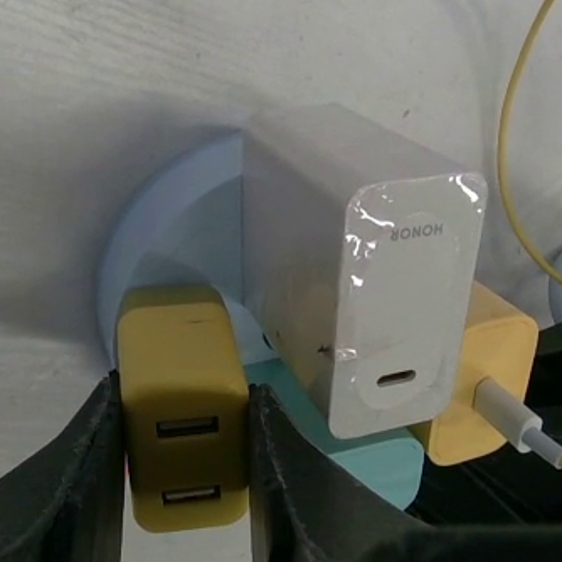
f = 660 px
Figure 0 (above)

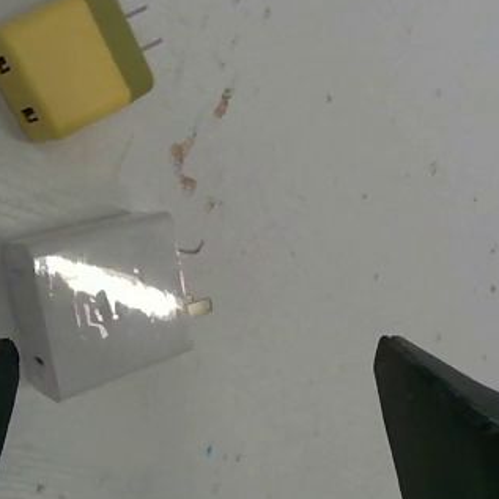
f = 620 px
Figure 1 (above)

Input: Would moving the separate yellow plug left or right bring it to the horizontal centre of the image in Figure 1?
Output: right
